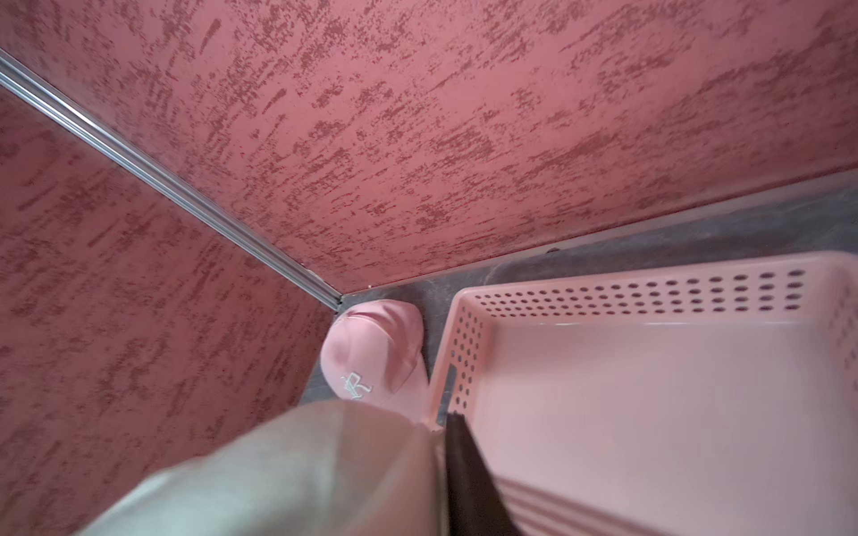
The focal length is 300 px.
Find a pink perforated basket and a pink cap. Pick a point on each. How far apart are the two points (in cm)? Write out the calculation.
Pink perforated basket: pixel (654, 397), depth ≈ 28.8 cm
Pink cap: pixel (373, 369), depth ≈ 45.4 cm
Difference in the image plane ≈ 29.8 cm
Depth difference = 45.4 - 28.8 = 16.6 cm
Straight-line distance = √(difference in the image plane² + depth difference²) = √(29.8² + 16.6²) = 34.1 cm
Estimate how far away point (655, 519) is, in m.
0.247
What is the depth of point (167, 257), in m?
0.589
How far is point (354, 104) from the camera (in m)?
0.387
